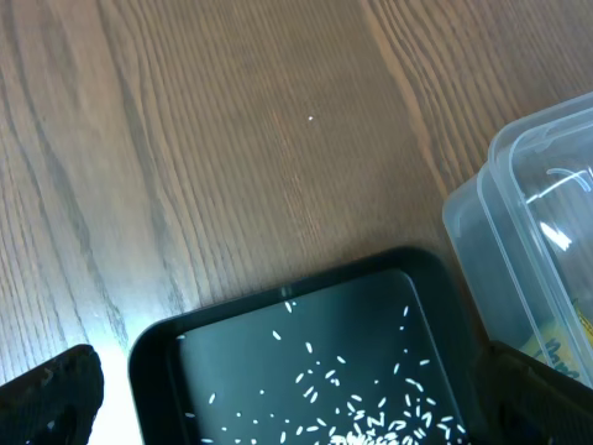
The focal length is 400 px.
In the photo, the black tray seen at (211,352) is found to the left of the gripper.
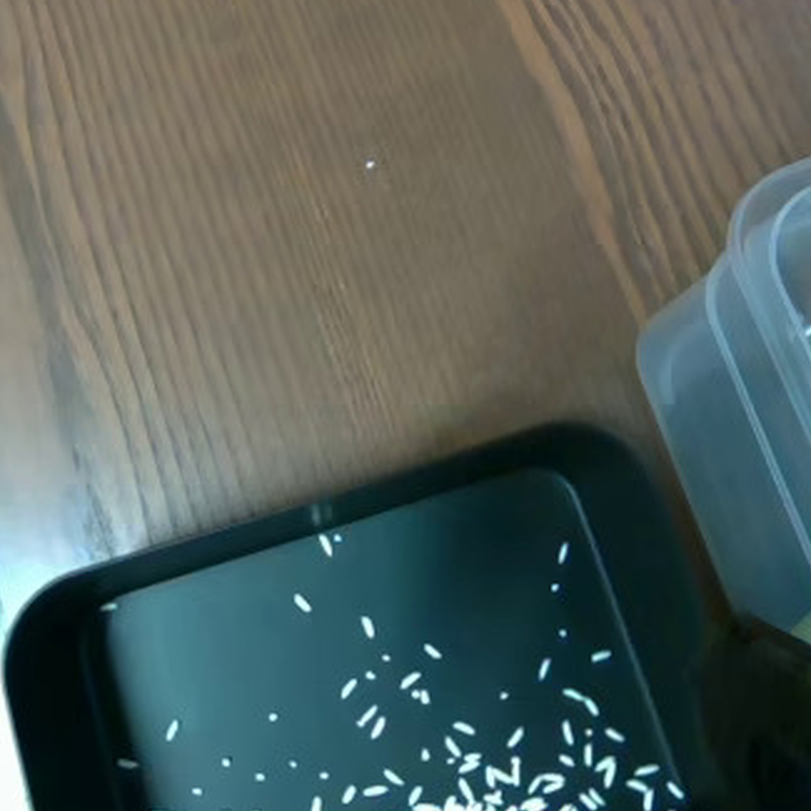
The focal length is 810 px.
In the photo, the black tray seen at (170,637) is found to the left of the gripper.
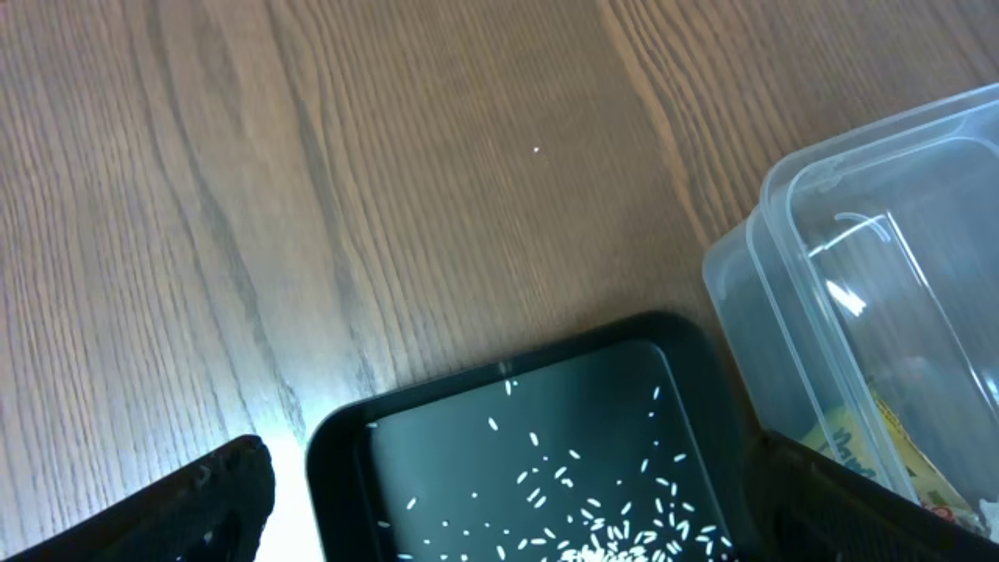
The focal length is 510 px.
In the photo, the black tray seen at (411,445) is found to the left of the gripper.
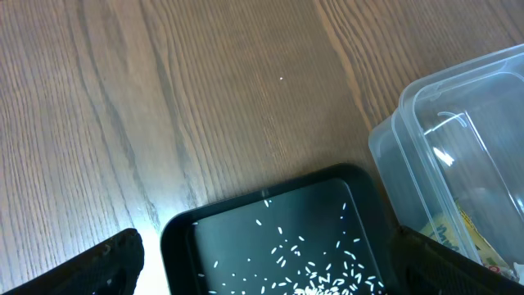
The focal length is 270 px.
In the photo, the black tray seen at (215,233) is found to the left of the gripper.
